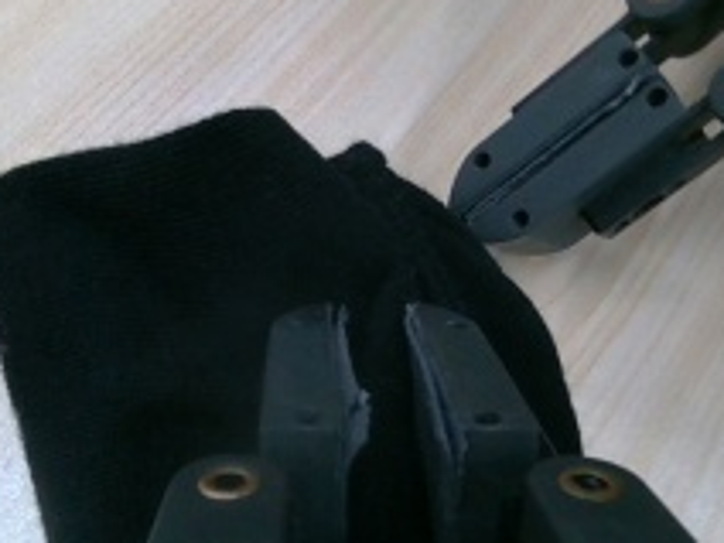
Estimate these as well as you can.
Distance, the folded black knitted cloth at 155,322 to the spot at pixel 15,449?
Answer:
around 3.9 centimetres
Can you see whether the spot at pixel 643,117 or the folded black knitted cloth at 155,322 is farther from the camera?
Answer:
the spot at pixel 643,117
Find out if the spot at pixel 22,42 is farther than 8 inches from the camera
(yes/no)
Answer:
no
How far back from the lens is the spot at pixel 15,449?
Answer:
around 11.3 centimetres
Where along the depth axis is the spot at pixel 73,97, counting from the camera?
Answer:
around 14.4 centimetres
